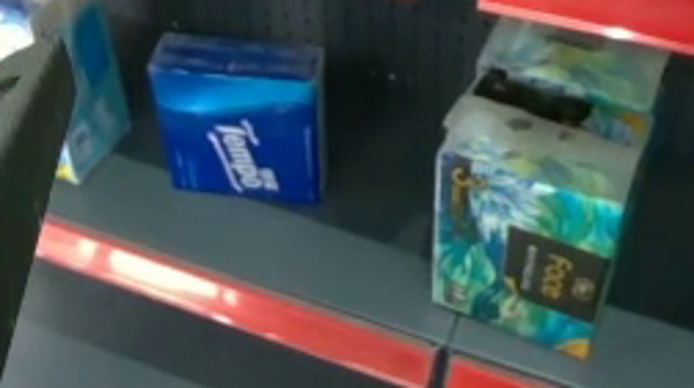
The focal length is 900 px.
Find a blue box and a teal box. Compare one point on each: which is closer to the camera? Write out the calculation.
Blue box: pixel (235, 116), depth ≈ 80.1 cm
Teal box: pixel (538, 202), depth ≈ 62.3 cm
Compare the depths: 62.3 < 80.1
Closer to the camera: teal box
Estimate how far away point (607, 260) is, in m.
0.629
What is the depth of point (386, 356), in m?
0.761
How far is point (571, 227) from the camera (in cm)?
62.5
